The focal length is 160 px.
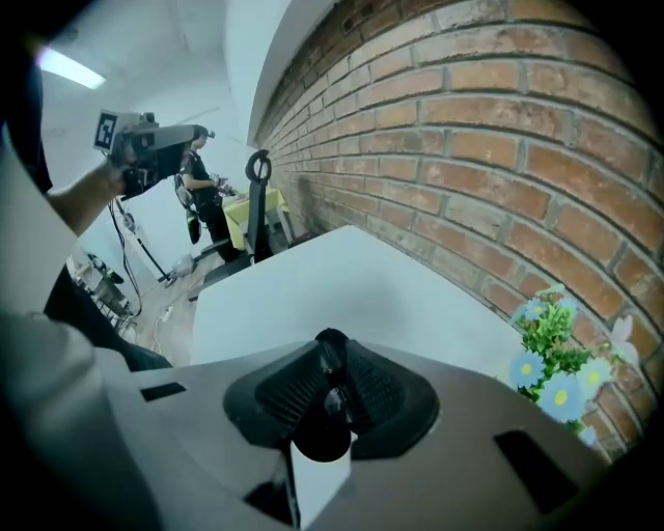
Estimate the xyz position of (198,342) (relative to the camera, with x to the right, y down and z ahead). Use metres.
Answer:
(-0.318, 0.181, 0.278)

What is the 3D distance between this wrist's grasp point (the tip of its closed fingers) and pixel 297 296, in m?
0.27

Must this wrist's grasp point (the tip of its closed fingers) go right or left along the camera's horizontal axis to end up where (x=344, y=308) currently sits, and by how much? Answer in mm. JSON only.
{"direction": "right", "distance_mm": 30}

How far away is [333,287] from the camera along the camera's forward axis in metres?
0.37

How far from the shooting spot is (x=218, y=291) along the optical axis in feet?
1.34

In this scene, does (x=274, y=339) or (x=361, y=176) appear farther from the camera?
(x=361, y=176)

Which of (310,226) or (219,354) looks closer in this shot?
(219,354)

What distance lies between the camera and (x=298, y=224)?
1493mm

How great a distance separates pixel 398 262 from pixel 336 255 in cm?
17.9

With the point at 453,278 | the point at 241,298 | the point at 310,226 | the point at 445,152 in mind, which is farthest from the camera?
the point at 310,226

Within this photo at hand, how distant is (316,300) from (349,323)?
0.304 ft

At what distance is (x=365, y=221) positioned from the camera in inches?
20.72

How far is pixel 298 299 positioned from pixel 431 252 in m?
0.33

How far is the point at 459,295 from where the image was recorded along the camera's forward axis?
28.9cm

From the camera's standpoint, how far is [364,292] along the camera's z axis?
34.5 cm

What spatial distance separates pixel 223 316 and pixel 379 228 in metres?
0.51

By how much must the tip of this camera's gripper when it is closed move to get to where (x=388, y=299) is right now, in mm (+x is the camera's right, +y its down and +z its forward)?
(123, 18, 215)

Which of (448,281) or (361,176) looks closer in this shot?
(448,281)

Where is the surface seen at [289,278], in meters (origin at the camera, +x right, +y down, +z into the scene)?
(-0.119, 0.034, 0.415)

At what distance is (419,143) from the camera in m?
0.24

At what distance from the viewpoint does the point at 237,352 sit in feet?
0.87

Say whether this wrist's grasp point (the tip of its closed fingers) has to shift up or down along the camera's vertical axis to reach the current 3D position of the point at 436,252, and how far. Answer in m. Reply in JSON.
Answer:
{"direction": "up", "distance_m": 0.084}

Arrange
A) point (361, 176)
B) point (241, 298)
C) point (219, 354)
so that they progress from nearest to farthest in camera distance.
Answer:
point (219, 354)
point (241, 298)
point (361, 176)

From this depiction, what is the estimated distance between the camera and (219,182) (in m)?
1.34

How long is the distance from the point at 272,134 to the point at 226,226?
3.522ft

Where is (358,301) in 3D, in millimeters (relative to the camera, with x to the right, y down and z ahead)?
(52, 76, 330)

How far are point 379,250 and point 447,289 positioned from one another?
216mm
